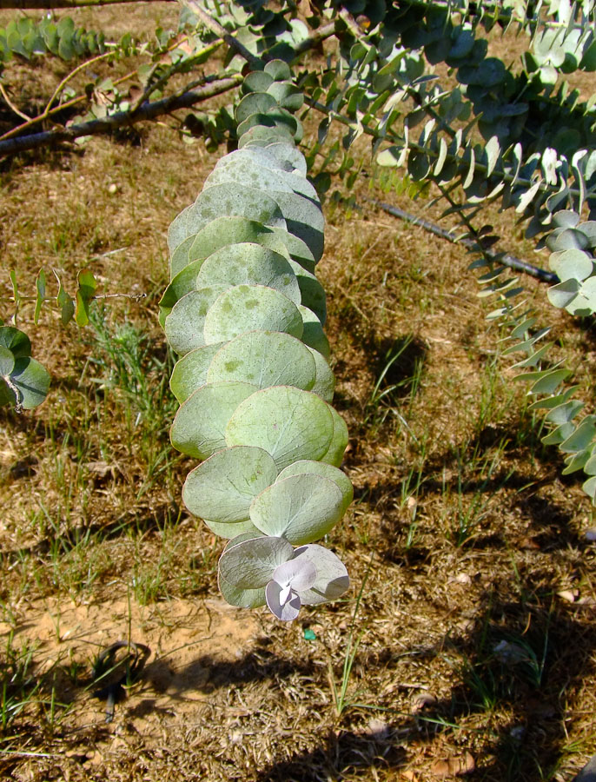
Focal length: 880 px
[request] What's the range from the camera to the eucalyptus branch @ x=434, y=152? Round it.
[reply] Approximately 78 centimeters.
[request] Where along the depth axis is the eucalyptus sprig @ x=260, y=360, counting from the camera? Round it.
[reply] Approximately 47 centimeters.
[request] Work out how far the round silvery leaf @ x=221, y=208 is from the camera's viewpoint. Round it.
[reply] Approximately 56 centimeters.
